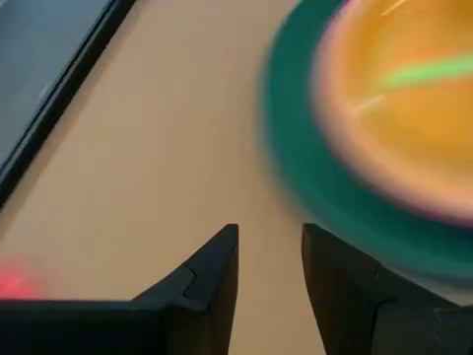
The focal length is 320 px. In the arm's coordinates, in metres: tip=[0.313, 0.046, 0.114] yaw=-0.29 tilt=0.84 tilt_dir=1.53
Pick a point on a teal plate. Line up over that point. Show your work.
Teal plate: pixel (467, 255)
Spot straight below the gripper: (304, 286)
Gap right in the image ≈ 0.088 m
Gap up in the image ≈ 0.006 m
Image right, in the arm's axes = (cos(yaw), sin(yaw)) = (cos(-0.29), sin(-0.29)) = (0.958, -0.286)
Image up, in the arm's axes = (-sin(yaw), cos(yaw)) = (0.286, 0.958)
Move = gap right × image right + gap up × image up = 0.088 × (0.958, -0.286) + 0.006 × (0.286, 0.958) = (0.086, -0.019) m
New position = tip + move = (0.313, 0.046) + (0.086, -0.019) = (0.399, 0.027) m
Distance to move = √(0.086² + (-0.019)²) = 0.088 m
Already lined up (within 0.02 m)? 0.088 ≥ 0.02, so no
